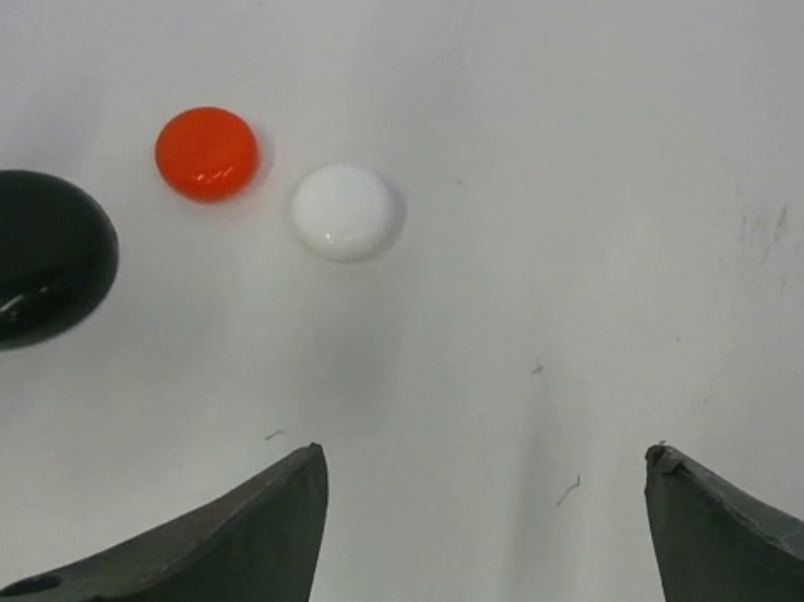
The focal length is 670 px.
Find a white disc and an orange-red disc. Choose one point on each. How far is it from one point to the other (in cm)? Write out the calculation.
White disc: pixel (347, 213), depth ≈ 32.0 cm
Orange-red disc: pixel (206, 150), depth ≈ 32.5 cm
Gap across the image ≈ 7.7 cm
Depth gap = 32.5 - 32.0 = 0.5 cm
Distance = sqrt(gap across the image^2 + depth gap^2) = sqrt(7.7^2 + 0.5^2) = 7.7 cm
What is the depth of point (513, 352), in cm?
32.0
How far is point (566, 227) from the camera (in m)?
0.340
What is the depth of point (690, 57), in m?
0.374
